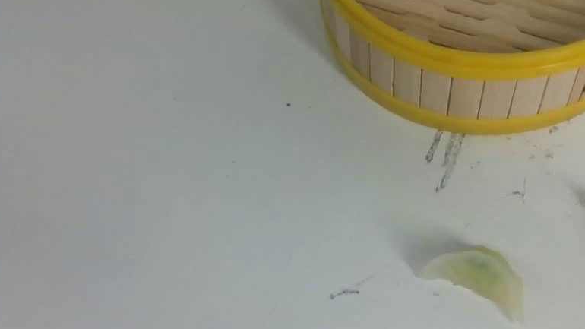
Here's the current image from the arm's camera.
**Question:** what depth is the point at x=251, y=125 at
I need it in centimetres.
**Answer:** That's 46.1 cm.

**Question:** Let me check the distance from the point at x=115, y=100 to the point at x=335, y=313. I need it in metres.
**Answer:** Looks like 0.217 m.

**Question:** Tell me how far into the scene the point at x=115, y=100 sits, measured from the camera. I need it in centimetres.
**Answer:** The depth is 48.7 cm.

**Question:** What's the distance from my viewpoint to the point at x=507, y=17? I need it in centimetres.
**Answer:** 44.6 cm or so.

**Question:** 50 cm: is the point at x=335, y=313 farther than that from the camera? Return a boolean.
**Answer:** False

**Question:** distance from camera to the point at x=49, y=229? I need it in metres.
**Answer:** That's 0.435 m.

